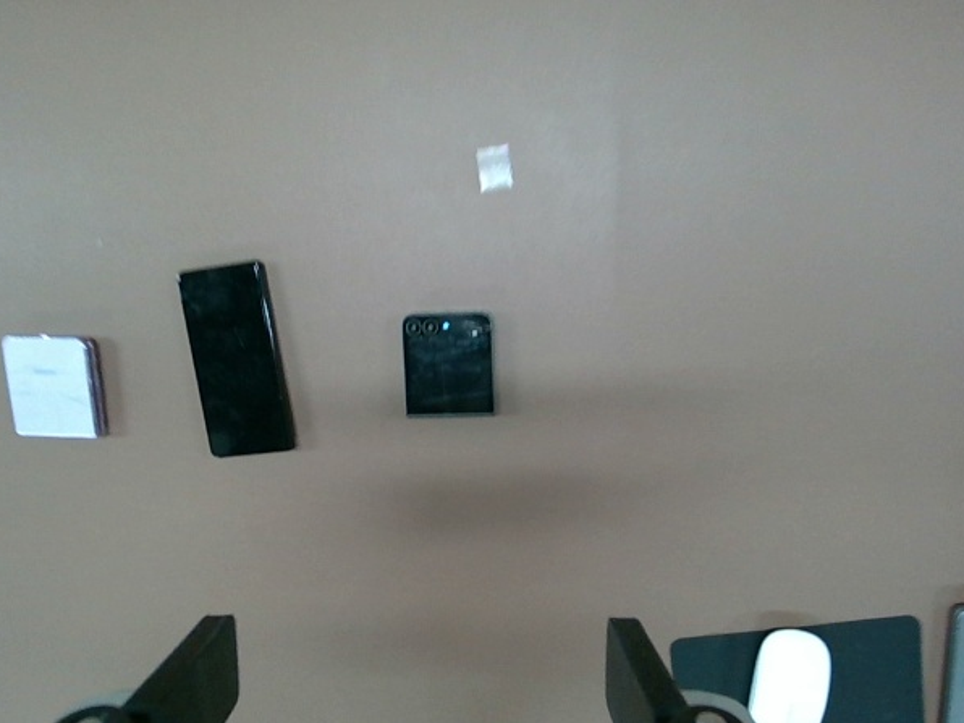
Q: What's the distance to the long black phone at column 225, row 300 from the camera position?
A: 50.6 cm
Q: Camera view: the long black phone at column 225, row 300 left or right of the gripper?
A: Left
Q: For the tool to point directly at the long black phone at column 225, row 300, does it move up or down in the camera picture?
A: Up
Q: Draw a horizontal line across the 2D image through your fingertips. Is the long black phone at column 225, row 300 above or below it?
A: Above
